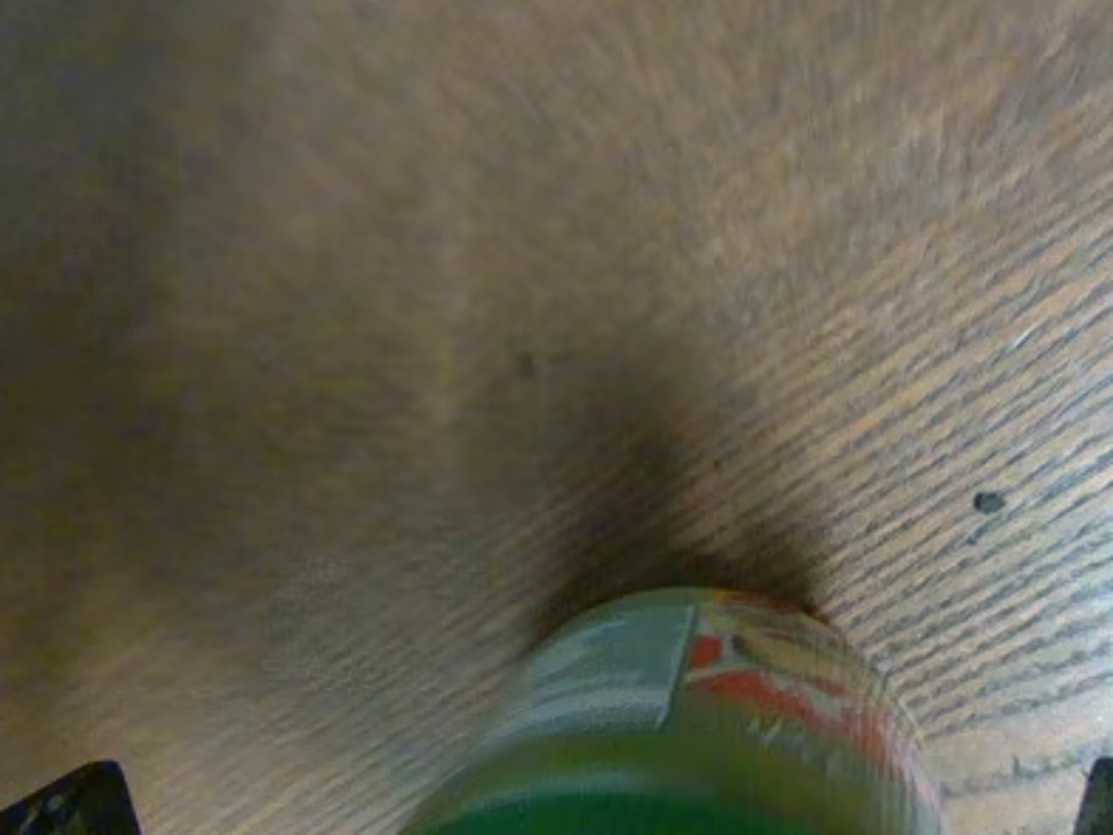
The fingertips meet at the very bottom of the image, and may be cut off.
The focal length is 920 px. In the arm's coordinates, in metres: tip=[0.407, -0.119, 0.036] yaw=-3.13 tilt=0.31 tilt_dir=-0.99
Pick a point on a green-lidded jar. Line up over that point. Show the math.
Green-lidded jar: at (683, 830)
Going straight down, the gripper lands at: (667, 649)
Gap right in the picture ≈ 0.009 m
Gap up in the picture ≈ 0.010 m, after correcting for the viewing angle (in raw pixels, the point is below the landing spot)
Picture right, in the arm's axes = (cos(yaw), sin(yaw)) = (cos(-3.13), sin(-3.13)) = (-1.000, -0.012)
Picture up, in the arm's axes = (-sin(yaw), cos(yaw)) = (0.012, -1.000)
Move = gap right * picture right + gap up * picture up = 0.009 * (-1.000, -0.012) + 0.010 * (0.012, -1.000) = (-0.009, -0.010) m
Goal = tip + move = (0.407, -0.119) + (-0.009, -0.010) = (0.398, -0.129) m
Length of the move = sqrt((-0.009)^2 + (-0.010)^2) = 0.013 m
Lined up already (within 0.02 m)? 0.013 < 0.02, so yes
